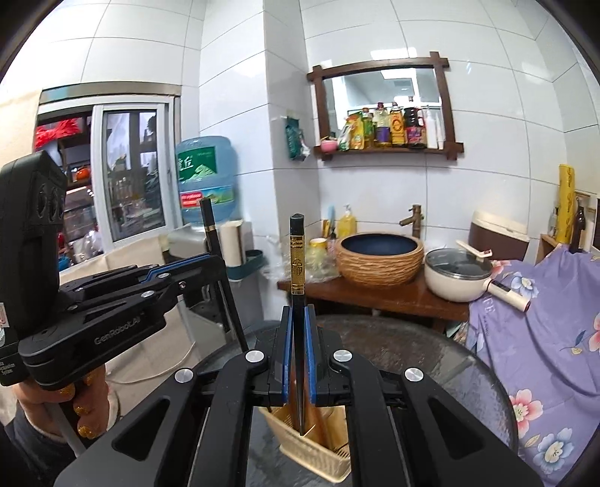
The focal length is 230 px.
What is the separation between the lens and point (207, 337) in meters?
1.071

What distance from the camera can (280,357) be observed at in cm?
8.5

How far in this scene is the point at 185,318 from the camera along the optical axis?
3.663 feet

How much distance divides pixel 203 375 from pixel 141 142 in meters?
1.216

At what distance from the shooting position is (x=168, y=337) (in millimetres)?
1024

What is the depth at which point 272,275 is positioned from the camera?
102.0 centimetres

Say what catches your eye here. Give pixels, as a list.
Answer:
- round dark glass table [431,359]

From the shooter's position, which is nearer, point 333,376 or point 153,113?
point 333,376

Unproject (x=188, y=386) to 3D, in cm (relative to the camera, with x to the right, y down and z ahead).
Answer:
(-3.8, 4.6, 6.2)

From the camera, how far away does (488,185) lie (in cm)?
78.7

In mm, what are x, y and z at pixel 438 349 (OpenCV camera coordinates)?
(366, 256, 491)

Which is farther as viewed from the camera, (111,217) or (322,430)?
(111,217)

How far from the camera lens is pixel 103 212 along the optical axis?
2.351 ft

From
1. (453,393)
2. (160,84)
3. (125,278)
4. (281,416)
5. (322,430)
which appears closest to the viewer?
(125,278)

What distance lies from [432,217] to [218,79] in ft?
4.265

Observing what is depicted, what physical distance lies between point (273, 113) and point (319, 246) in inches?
25.43

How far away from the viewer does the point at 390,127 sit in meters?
0.886

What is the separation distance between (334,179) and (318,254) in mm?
451
